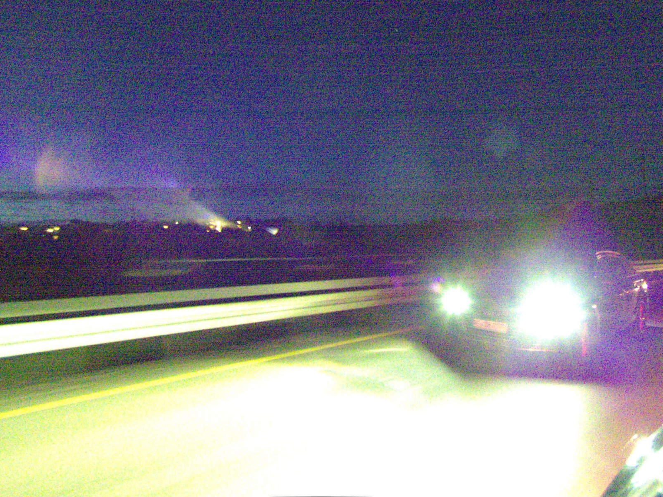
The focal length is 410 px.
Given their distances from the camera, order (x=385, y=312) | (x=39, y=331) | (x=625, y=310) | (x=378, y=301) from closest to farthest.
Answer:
(x=625, y=310) → (x=378, y=301) → (x=385, y=312) → (x=39, y=331)

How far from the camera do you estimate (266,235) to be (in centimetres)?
1772

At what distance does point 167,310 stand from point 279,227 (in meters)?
14.5

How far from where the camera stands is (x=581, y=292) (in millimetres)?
5552

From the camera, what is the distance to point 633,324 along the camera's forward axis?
7.29 metres

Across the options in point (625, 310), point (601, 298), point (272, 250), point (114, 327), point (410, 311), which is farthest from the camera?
point (114, 327)

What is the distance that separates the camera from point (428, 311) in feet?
31.2

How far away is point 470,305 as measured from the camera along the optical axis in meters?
6.15

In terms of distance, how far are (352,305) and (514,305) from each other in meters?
2.72

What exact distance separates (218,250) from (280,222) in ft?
62.5

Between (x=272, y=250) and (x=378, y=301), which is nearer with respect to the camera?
(x=378, y=301)

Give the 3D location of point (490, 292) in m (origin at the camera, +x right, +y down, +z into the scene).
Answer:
(2.28, 0.60, 5.98)

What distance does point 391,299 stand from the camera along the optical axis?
8048 millimetres

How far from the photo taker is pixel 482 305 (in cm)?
610

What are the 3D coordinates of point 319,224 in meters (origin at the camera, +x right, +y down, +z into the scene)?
(-0.54, -1.03, 18.09)

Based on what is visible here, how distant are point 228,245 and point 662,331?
1286 inches

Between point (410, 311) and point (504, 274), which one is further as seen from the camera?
point (410, 311)

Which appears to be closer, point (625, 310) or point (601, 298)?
point (601, 298)

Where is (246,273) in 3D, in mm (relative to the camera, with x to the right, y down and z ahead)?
(-3897, 1109, 18810)

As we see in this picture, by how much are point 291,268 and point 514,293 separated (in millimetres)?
13637

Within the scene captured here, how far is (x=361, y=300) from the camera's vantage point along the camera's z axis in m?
7.56

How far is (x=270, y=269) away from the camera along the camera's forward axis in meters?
18.1

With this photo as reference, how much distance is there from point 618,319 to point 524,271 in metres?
1.47
